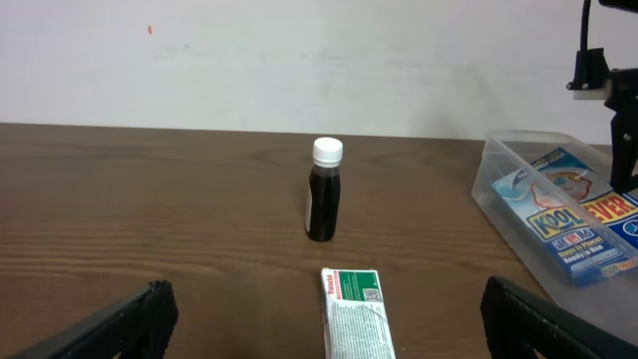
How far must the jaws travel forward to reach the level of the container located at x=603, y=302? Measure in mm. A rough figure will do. About 124 mm.
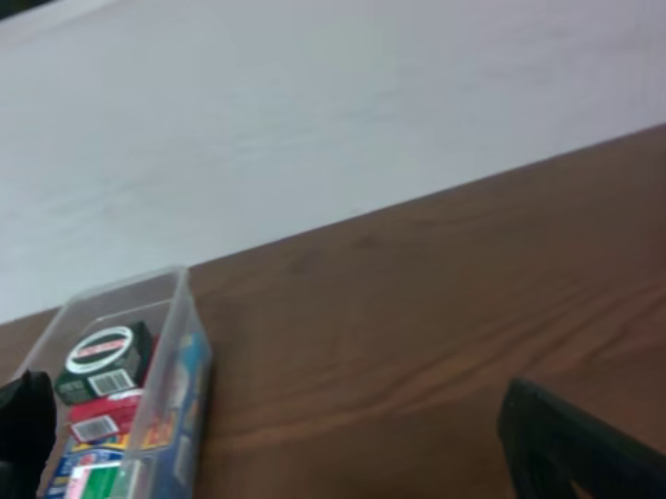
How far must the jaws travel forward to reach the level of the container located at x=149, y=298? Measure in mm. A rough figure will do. About 301 mm.
